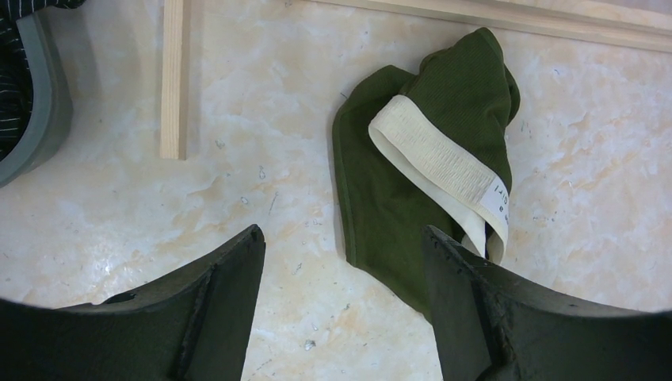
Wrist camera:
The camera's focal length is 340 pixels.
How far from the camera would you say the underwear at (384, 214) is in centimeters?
Roughly 28.3 cm from the viewpoint.
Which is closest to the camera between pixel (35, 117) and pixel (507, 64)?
Pixel (35, 117) is nearer.
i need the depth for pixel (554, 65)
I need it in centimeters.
The depth is 32.5 cm.
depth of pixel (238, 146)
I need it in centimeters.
It's about 26.5 cm away.
